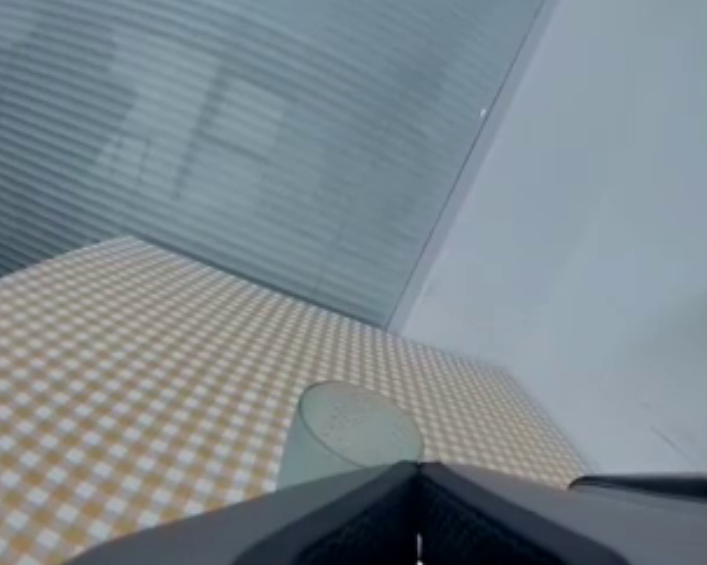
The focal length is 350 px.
Operator: What's the camera depth reading for point (157, 225)? Roughly is fine.
Robot: 600 mm
Operator: Length of the straight line joining point (157, 225) and point (138, 246)? Roughly is fine.
Robot: 62 mm
Operator: What distance is point (166, 339) from the camera at? Roughly is fine.
Robot: 355 mm
Operator: distance point (152, 152) and point (194, 92)
Roughly is fine.
Robot: 125 mm
Operator: What is the distance between point (166, 339) and point (682, 482), measured point to point? Roughly is fine.
Robot: 427 mm
